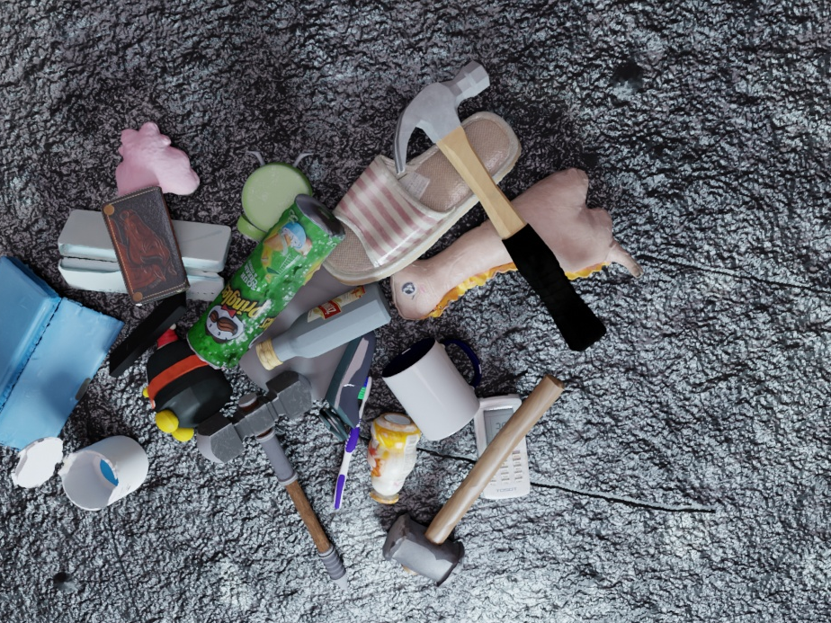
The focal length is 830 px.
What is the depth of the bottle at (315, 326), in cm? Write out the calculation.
Edge pixels: (259, 359), (384, 300)
True span across the line of sight ≈ 16.3 cm
Span in the image = √((384 − 259)² + (359 − 300)²) = 138 px
Depth = focal length × true span ÷ span in the image = 830 × 16.3 ÷ 138 = 98.0 cm
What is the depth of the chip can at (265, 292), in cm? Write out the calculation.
Edge pixels: (327, 208), (203, 361)
True span across the line of sight ≈ 22.6 cm
Span in the image = √((327 − 203)² + (361 − 208)²) = 197 px
Depth = focal length × true span ÷ span in the image = 830 × 22.6 ÷ 197 = 95.2 cm
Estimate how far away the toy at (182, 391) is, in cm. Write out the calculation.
Edge pixels: (157, 339), (227, 402)
True span across the line of sight ≈ 11.5 cm
Span in the image = √((227 − 157)² + (402 − 339)²) = 94 px
Depth = focal length × true span ÷ span in the image = 830 × 11.5 ÷ 94 = 101.5 cm
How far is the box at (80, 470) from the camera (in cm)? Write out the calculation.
Edge pixels: (11, 475), (148, 472)
True span across the line of sight ≈ 16.8 cm
Span in the image = √((148 − 11)² + (475 − 472)²) = 137 px
Depth = focal length × true span ÷ span in the image = 830 × 16.8 ÷ 137 = 101.8 cm
